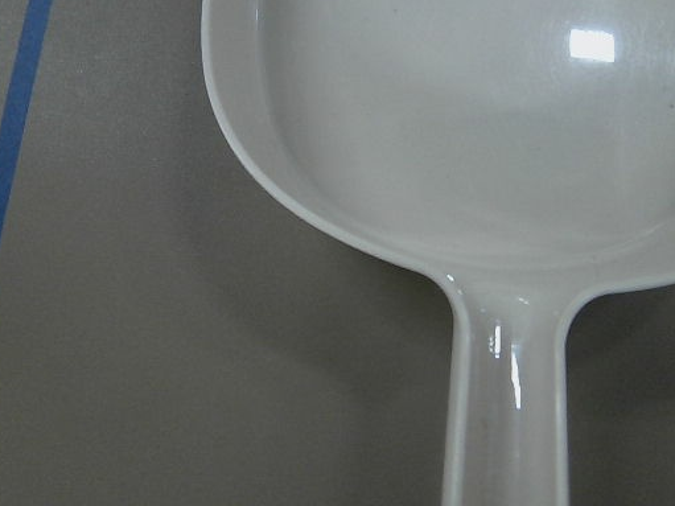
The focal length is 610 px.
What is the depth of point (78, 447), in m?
0.23
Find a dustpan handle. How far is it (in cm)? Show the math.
Pixel: (506, 432)
Opposite edges: (451, 395), (565, 395)
Size in pixels = 565 - 451 = 114 px
Physical size ≈ 3.0 cm
Distance = focal length × physical size / size in pixels = 610 × 3.0 / 114 = 16.1 cm
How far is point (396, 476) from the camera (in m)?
0.23
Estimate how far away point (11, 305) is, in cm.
23.8
